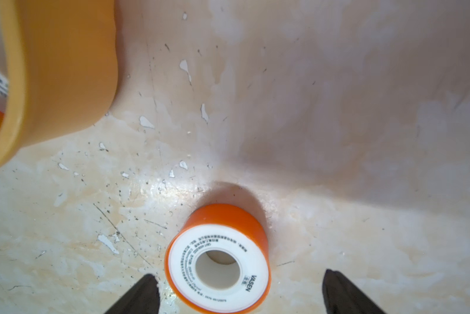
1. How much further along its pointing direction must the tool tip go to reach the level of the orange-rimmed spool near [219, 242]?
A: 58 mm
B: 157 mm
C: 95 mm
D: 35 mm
D
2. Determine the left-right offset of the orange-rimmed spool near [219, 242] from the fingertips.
left by 16 mm
